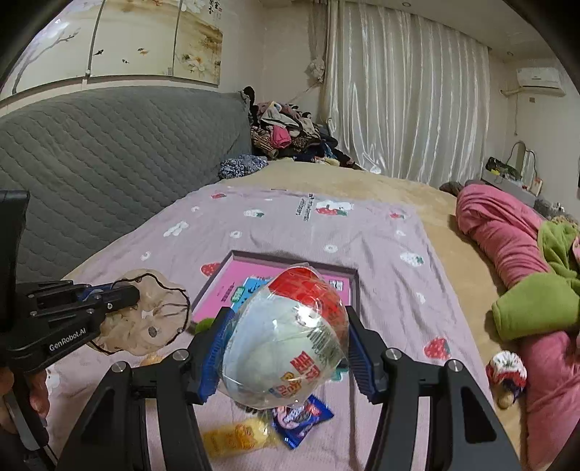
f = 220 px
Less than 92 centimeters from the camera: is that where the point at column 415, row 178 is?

No.

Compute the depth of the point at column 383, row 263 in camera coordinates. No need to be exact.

54 centimeters, roughly.

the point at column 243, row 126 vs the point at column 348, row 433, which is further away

The point at column 243, row 126 is the more distant one.

